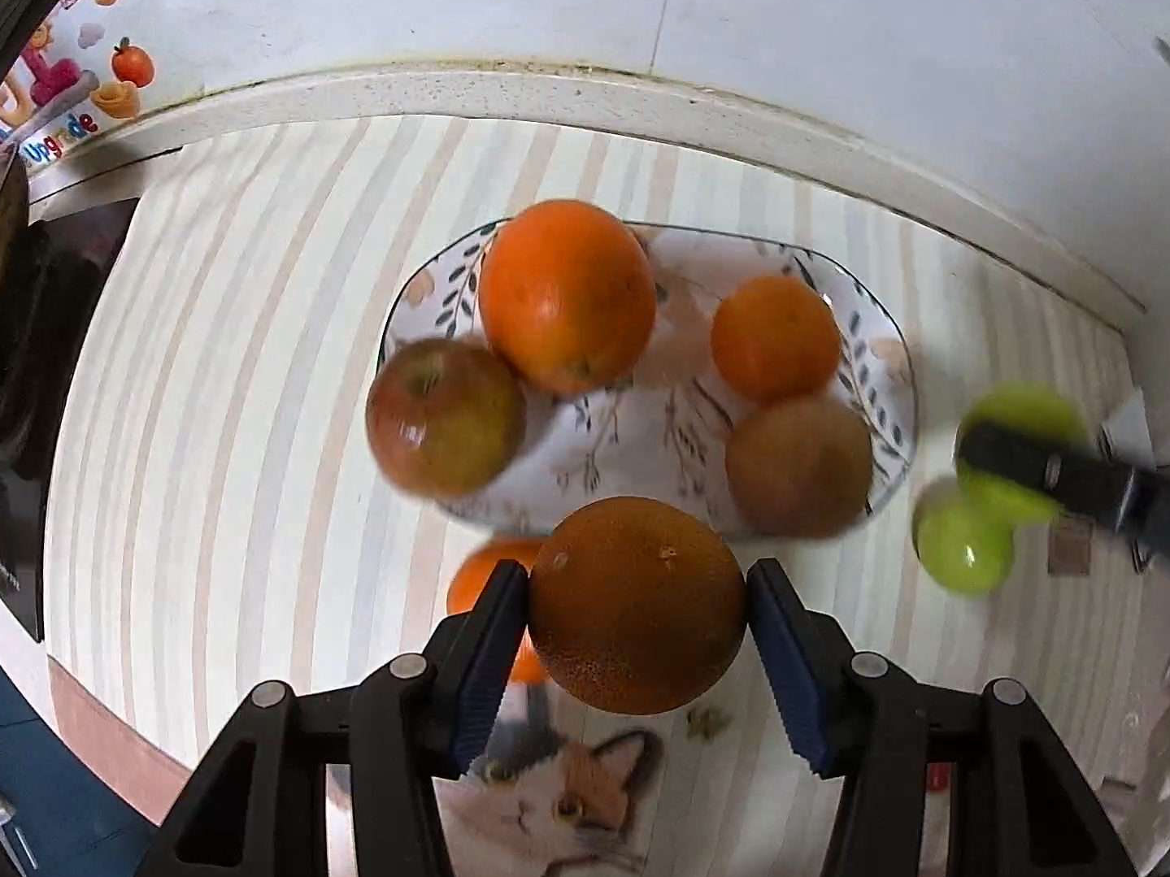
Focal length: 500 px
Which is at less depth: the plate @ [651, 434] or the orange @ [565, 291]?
the orange
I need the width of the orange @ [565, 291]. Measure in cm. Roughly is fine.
7 cm
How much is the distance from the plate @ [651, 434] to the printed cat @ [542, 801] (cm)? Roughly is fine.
20 cm
